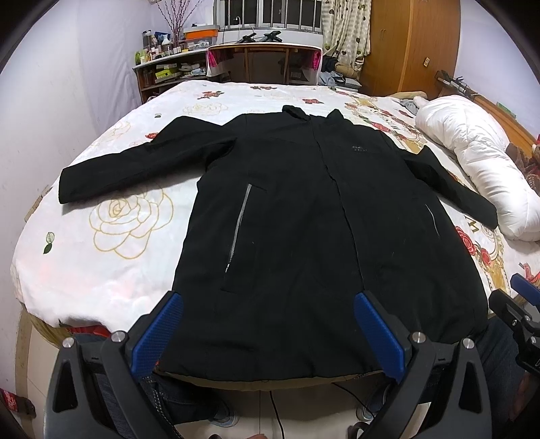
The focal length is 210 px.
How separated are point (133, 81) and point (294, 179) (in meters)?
1.933

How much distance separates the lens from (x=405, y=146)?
1.894 ft

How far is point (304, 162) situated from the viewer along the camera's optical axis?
35.8cm

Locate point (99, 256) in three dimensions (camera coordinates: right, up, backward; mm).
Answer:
(-263, -38, -245)

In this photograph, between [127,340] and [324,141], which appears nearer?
[127,340]

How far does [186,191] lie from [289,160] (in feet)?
0.634

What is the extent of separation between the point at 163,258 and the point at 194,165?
0.197m

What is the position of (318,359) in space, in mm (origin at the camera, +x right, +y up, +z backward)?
(50, -123, -169)

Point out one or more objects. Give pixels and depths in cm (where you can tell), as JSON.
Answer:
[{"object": "bed", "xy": [111, 216], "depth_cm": 29.6}, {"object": "black coat", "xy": [303, 209], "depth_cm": 28.3}, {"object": "rolled white duvet", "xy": [479, 162]}]

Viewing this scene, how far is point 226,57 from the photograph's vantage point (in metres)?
1.347

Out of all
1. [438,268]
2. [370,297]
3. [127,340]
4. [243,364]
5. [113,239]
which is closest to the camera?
[127,340]

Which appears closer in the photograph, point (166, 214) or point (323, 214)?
point (323, 214)

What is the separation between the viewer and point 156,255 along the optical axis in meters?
0.262

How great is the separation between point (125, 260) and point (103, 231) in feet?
0.290

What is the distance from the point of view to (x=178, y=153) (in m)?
0.337

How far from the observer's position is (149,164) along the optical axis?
0.332m

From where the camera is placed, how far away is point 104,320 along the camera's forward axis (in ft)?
0.621

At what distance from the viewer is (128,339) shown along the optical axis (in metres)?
0.061
